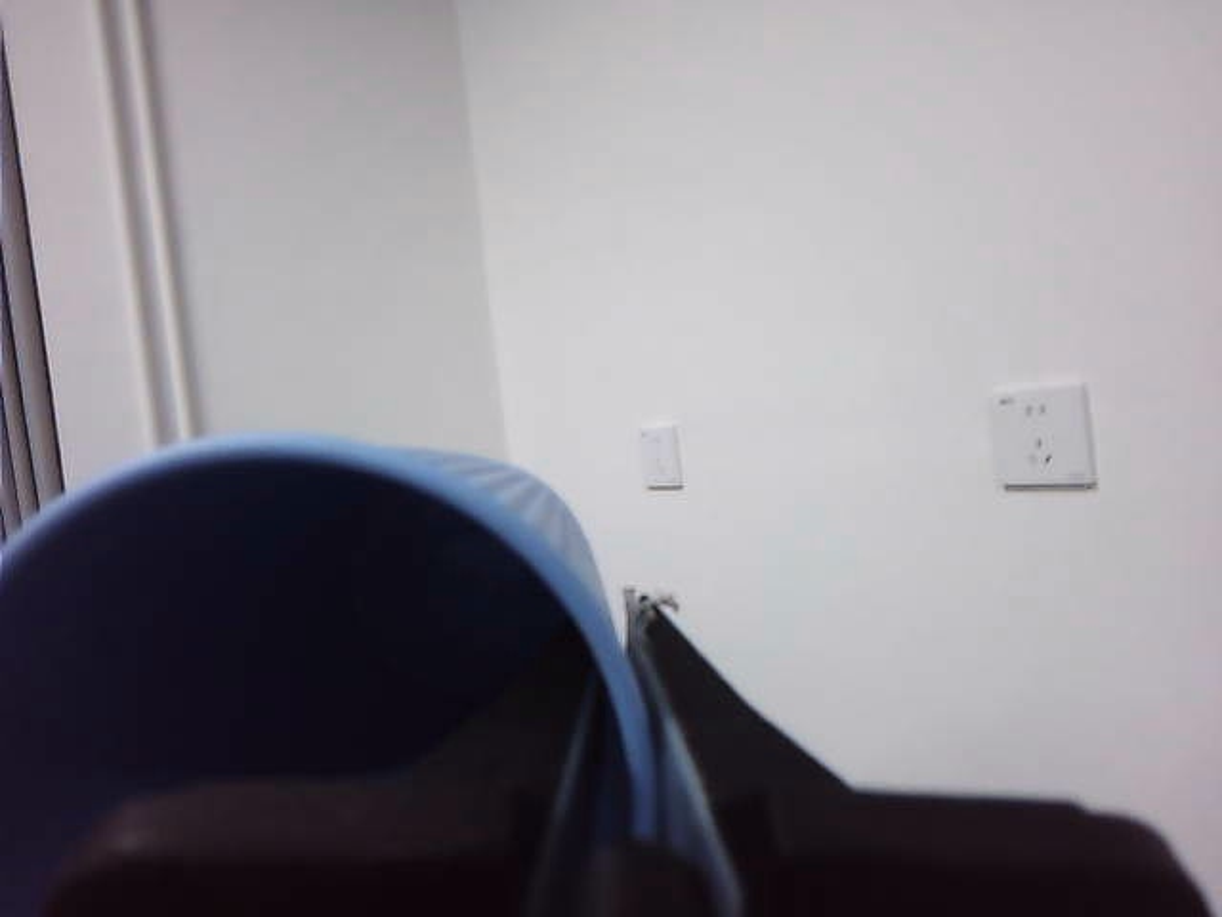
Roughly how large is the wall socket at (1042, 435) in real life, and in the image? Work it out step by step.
Physical size ≈ 8.7 cm
Edges: (1037, 388), (1048, 487)
Size in the image = sqrt((1048 - 1037)^2 + (487 - 388)^2) = 100 px
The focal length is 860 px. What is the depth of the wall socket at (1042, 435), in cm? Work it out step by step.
Depth = focal length * physical size / size in the image = 860 * 8.7 / 100 = 74.8 cm
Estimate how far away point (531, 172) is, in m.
1.252
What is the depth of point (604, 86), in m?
1.121
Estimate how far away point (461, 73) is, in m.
1.340
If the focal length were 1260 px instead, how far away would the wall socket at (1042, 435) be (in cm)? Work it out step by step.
Depth = focal length * physical size / size in the image = 1260 * 8.7 / 100 = 109.6 cm
